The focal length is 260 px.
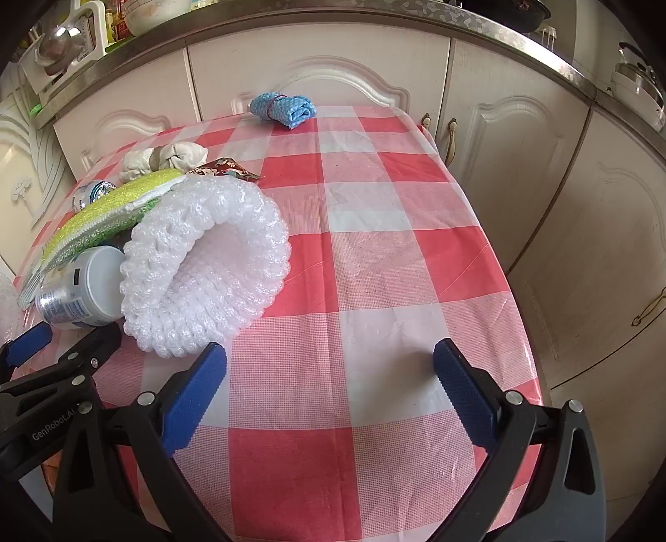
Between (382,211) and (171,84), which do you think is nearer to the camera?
(382,211)

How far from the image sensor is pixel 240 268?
106mm

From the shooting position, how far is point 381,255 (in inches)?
5.88

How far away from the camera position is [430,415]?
0.095 m

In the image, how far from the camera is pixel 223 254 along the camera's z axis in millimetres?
103

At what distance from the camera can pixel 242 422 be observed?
95mm

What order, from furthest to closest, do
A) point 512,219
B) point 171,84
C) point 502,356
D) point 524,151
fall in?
point 512,219, point 524,151, point 171,84, point 502,356

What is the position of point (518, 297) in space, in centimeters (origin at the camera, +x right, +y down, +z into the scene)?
(61.0, 8.0, 65.8)

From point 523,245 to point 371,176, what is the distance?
2.249 ft

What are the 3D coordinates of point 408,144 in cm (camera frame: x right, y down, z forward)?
(8.6, -13.8, 24.4)

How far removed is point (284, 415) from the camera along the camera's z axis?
0.320ft

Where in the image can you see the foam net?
(207, 267)

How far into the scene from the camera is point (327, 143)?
242 millimetres

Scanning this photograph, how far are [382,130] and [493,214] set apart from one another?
42.4cm

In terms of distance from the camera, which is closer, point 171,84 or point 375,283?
point 375,283

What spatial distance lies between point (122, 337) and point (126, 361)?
18 millimetres

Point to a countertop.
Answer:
(291, 16)

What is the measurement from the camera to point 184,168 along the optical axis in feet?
0.631

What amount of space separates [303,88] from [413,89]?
175 millimetres
